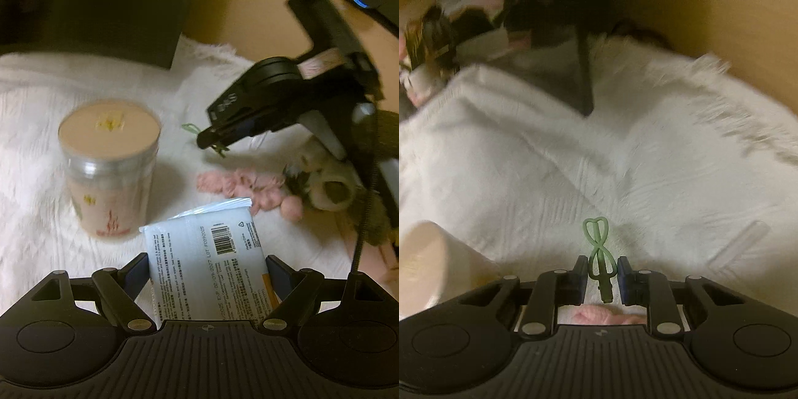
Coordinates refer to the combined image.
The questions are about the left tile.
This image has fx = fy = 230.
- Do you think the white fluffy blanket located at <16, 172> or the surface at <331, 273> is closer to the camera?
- Looking at the white fluffy blanket located at <16, 172> and the surface at <331, 273>, what sits nearer the lens is the white fluffy blanket located at <16, 172>.
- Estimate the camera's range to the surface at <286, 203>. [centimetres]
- The surface at <286, 203> has a depth from the camera of 26 cm.
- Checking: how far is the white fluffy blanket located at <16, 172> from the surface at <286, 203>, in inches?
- The Euclidean distance from the white fluffy blanket located at <16, 172> to the surface at <286, 203> measures 12 in.
